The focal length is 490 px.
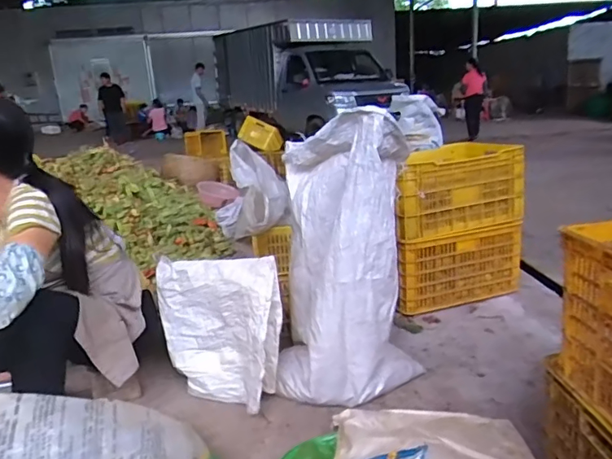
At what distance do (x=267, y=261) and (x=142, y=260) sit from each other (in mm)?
1601

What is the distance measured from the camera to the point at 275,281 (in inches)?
54.27

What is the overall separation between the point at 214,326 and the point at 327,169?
0.581m

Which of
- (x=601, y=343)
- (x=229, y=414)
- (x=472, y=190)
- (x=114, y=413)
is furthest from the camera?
(x=472, y=190)

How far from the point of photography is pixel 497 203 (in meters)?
2.044

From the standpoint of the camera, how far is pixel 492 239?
6.864ft

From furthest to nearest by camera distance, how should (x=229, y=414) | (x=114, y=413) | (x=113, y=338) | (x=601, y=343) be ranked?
(x=229, y=414) > (x=113, y=338) > (x=114, y=413) > (x=601, y=343)

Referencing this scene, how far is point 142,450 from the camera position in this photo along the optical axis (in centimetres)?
96.7

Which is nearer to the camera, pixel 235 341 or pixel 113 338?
pixel 113 338

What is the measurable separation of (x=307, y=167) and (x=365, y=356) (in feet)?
1.957

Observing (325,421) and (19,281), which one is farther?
(325,421)

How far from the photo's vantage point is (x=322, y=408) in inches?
58.13

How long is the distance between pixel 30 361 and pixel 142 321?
28.8cm

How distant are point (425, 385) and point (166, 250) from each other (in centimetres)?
176.1

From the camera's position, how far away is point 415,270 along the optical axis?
200.3cm

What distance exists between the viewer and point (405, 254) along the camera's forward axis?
1976 mm

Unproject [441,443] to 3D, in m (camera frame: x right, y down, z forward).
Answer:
(0.322, 0.508, 1.159)

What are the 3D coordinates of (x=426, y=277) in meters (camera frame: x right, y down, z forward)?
(0.503, 0.201, 2.029)

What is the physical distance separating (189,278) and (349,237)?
508 mm

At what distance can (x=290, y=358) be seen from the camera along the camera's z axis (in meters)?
1.585

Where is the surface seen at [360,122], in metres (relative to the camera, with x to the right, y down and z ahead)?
(0.144, -0.280, 1.278)

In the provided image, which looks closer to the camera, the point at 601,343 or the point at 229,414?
the point at 601,343

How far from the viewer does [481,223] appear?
6.778 feet
